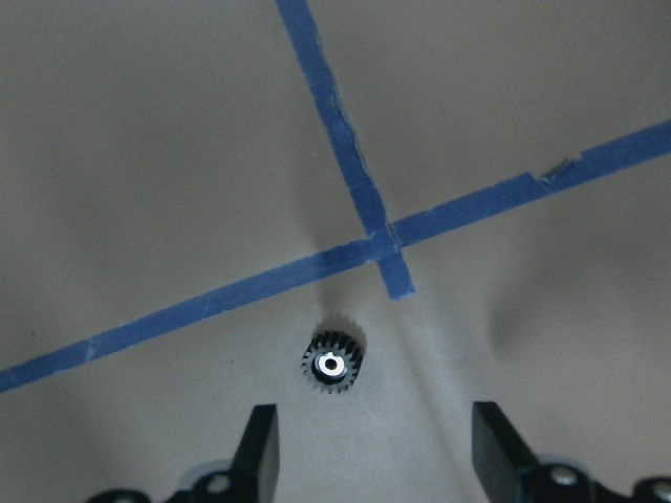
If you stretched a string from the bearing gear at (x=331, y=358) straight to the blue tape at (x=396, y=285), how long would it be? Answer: 3.9 cm
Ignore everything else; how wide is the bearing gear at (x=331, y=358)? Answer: 2.1 cm
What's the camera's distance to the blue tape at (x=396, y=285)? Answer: 18.0 cm
